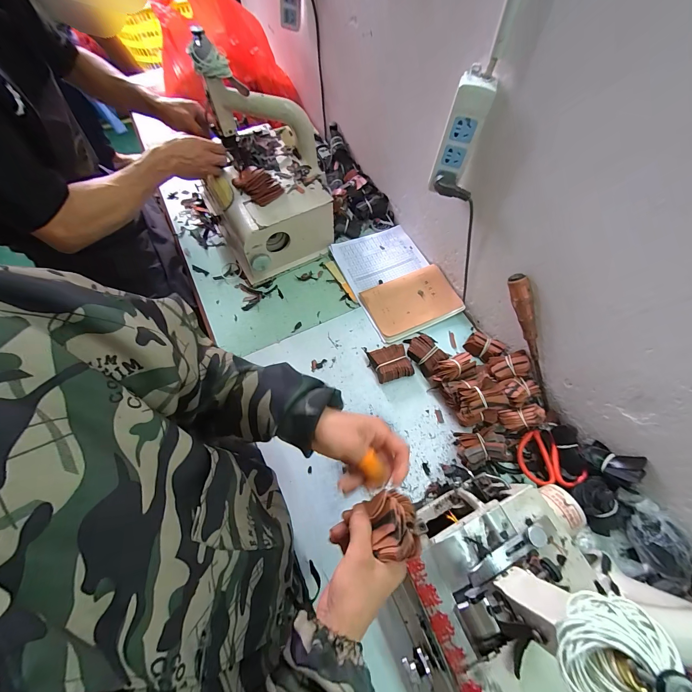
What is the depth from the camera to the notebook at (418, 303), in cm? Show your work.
Opposite edges: (371, 320), (451, 285)
Real size parallel to the image plane: about 20.5 cm
Size in pixels = sqrt((451 - 371)^2 + (320 - 285)^2) = 87 px
Focal length: about 300 px
Depth = focal length * real size / size in pixels = 300 * 20.5 / 87 = 70.7 cm
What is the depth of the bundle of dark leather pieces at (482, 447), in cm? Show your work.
Opposite edges: (457, 454), (506, 441)
Real size parallel to the image plane: about 9.4 cm
Size in pixels = sqrt((506 - 457)^2 + (454 - 441)^2) = 51 px
Depth = focal length * real size / size in pixels = 300 * 9.4 / 51 = 55.3 cm
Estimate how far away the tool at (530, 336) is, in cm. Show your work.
Opposite edges: (518, 273), (546, 411)
Real size parallel to the image plane: about 25.6 cm
Size in pixels = sqrt((546 - 518)^2 + (411 - 273)^2) = 141 px
Depth = focal length * real size / size in pixels = 300 * 25.6 / 141 = 54.5 cm
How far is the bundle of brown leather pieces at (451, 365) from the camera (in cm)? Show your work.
Opposite edges: (431, 378), (474, 358)
Real size parallel to the image plane: about 9.5 cm
Size in pixels = sqrt((474 - 431)^2 + (378 - 358)^2) = 47 px
Depth = focal length * real size / size in pixels = 300 * 9.5 / 47 = 60.6 cm
